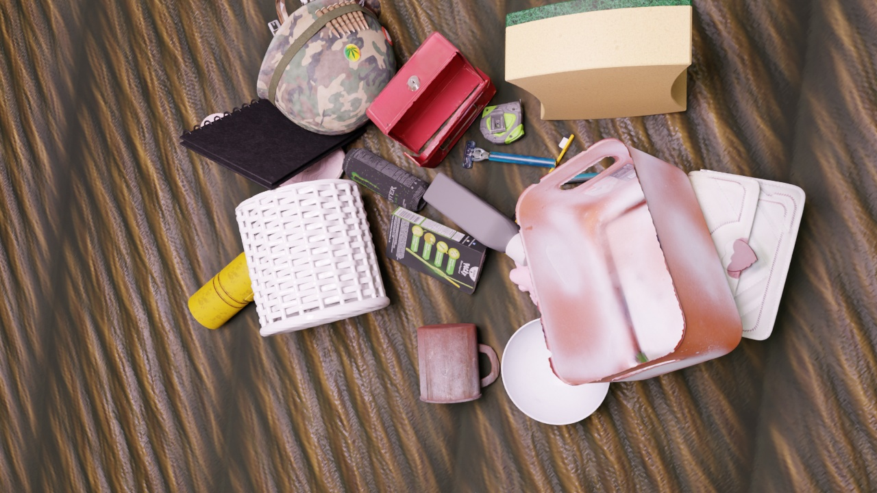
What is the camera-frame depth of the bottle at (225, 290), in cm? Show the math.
Edges: (193, 317), (248, 270)
True size across the line of sight ≈ 11.8 cm
Size in the image = √((248 - 193)² + (317 - 270)²) = 72 px
Focal length ≈ 630 px
Distance from the camera = focal length × true size / size in the image = 630 × 11.8 / 72 = 103.2 cm
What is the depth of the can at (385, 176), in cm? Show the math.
Edges: (344, 158), (425, 202)
True size across the line of sight ≈ 14.1 cm
Size in the image = √((425 - 344)² + (202 - 158)²) = 92 px
Distance from the camera = focal length × true size / size in the image = 630 × 14.1 / 92 = 96.6 cm
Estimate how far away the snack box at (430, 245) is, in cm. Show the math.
Edges: (388, 230), (481, 270)
True size across the line of sight ≈ 15.0 cm
Size in the image = √((481 - 388)² + (270 - 230)²) = 101 px
Distance from the camera = focal length × true size / size in the image = 630 × 15.0 / 101 = 93.6 cm
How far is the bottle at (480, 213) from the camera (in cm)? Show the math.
Edges: (425, 190), (526, 261)
True size across the line of sight ≈ 17.1 cm
Size in the image = √((526 - 425)² + (261 - 190)²) = 123 px
Distance from the camera = focal length × true size / size in the image = 630 × 17.1 / 123 = 87.6 cm
